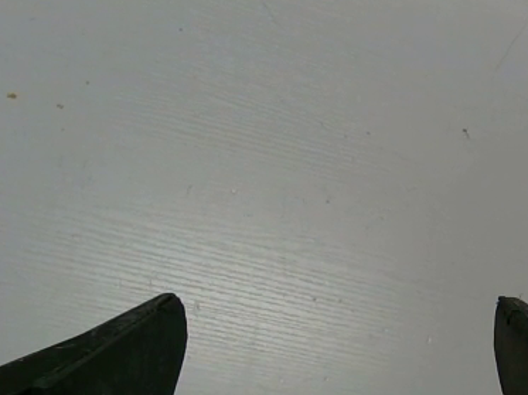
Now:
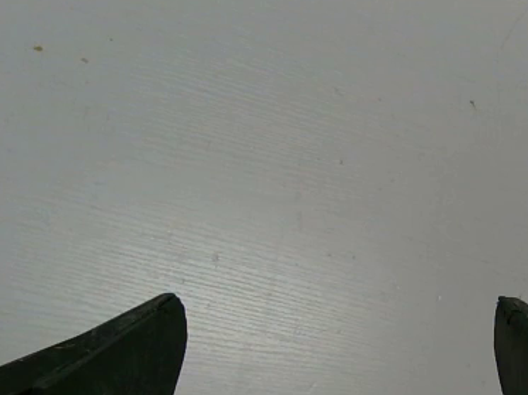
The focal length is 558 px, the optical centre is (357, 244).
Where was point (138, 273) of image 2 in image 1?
hidden
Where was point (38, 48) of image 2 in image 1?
[13, 96]
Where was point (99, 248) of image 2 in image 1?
[77, 303]
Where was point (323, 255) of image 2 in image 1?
[308, 300]
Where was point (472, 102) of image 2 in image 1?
[465, 130]
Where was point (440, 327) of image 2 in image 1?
[431, 370]
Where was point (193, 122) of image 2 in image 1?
[173, 166]
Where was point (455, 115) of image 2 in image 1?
[447, 145]
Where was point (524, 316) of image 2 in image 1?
on the gripper
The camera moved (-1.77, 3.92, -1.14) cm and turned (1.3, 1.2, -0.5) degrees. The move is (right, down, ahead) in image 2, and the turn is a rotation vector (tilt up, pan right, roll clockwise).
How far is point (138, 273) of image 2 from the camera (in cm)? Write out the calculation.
In image 1: hidden, so can't triangulate
Depth by eye ~ 34.7 cm
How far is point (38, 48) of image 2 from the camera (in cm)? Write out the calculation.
In image 1: (13, 96)
Lens distortion: small
Corrected for the turn = (13, 96) rotated by (-1.3, -1.2, 0.5) degrees = (0, 105)
Shift in y = 105 - 48 = 57 px
Pixels from centre = 105 - 244 = -139 px
Depth = (focal length * move down - pixels from centre * move ahead) / shift = (558 * 3.92 - (-139) * (-1.14)) / 57 = (2187.36 - 158.46) / 57 = 2028.9 / 57 = 35.6 cm
